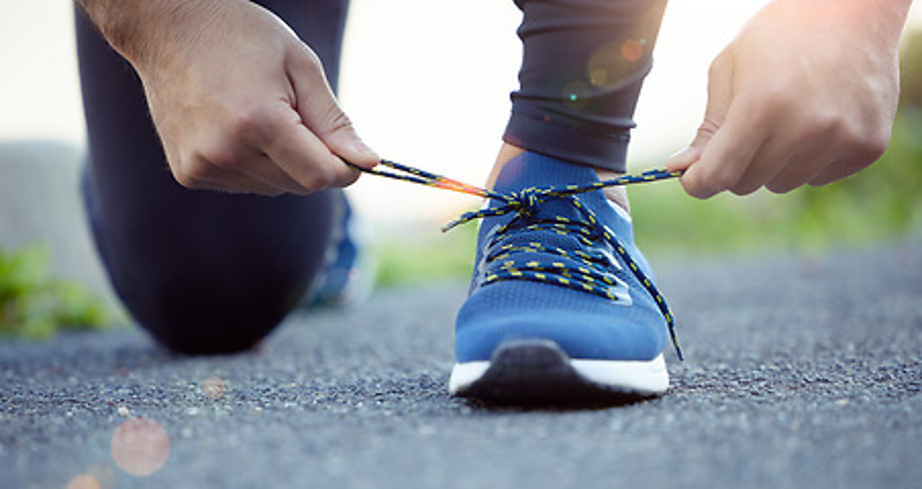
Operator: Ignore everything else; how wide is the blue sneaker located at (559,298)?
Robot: ~101 mm
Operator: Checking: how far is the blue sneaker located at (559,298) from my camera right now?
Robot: ~637 mm
